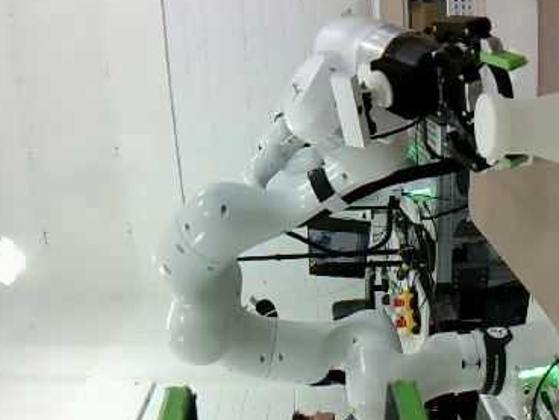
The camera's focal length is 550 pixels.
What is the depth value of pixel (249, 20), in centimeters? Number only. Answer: 421.1
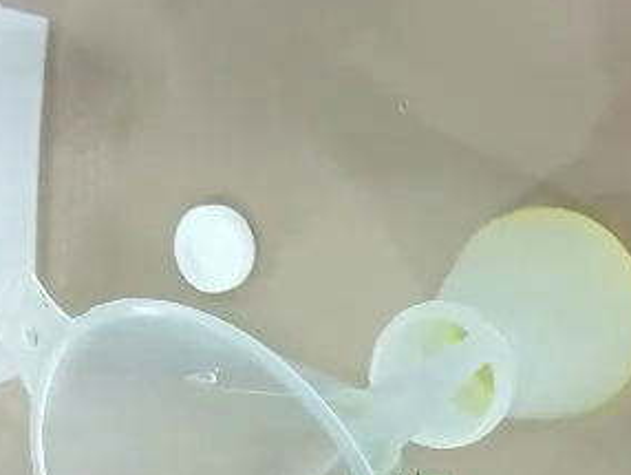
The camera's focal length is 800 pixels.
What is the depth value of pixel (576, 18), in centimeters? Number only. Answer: 36.9
